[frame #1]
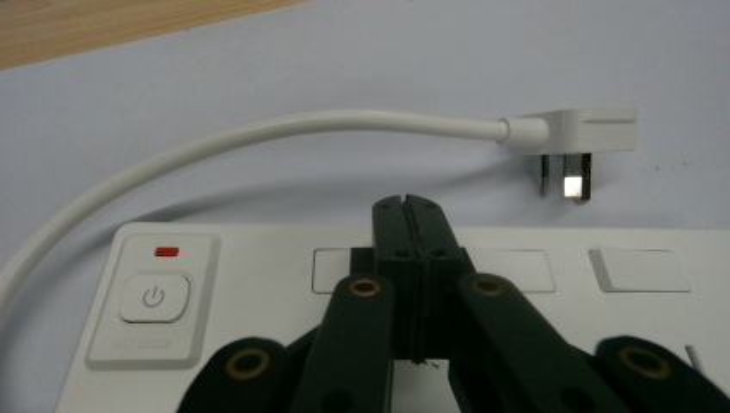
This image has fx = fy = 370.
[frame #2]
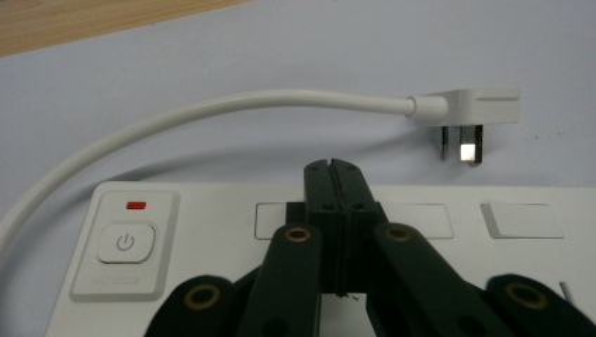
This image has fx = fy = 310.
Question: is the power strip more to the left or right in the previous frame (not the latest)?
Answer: left

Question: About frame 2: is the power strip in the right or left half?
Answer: left

